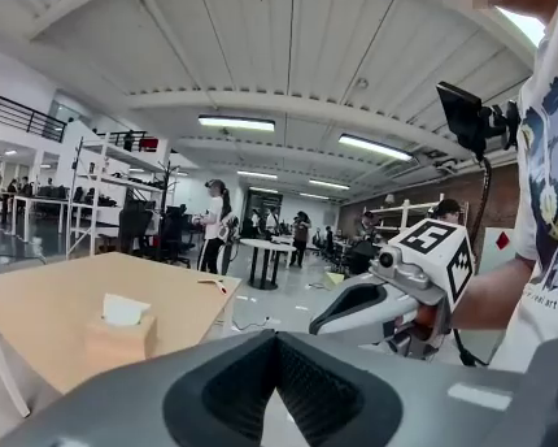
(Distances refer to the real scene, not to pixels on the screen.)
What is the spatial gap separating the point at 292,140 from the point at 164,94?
253.9cm

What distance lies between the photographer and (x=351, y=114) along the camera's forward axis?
7.979 feet

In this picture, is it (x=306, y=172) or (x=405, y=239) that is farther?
(x=306, y=172)

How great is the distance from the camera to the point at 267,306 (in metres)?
2.549

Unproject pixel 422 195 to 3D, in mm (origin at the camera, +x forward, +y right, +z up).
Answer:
(3760, 3129, 648)

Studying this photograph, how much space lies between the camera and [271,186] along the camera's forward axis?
512.7 cm

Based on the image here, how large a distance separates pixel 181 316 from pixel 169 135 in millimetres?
4605

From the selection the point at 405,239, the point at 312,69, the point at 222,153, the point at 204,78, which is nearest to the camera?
the point at 405,239

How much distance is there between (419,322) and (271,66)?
8.562 feet

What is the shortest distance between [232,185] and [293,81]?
10.970 ft

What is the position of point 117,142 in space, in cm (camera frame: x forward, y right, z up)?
(590.7, -608.7, 320.3)

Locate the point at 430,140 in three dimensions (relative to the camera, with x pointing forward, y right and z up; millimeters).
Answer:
(2422, 2243, 1256)

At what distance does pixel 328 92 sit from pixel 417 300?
279.5 centimetres

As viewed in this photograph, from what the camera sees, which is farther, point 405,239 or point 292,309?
point 292,309

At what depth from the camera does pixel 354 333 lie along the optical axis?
15.2 cm

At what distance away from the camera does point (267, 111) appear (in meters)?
2.921

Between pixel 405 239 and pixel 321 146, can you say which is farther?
pixel 321 146

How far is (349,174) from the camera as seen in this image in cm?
479.1

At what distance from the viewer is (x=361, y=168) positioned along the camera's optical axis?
431.9cm

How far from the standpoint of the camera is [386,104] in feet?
7.230

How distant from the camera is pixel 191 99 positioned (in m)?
2.441

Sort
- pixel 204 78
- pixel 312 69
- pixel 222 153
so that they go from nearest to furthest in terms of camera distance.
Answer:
pixel 312 69
pixel 204 78
pixel 222 153

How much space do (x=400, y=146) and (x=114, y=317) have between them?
13.717ft
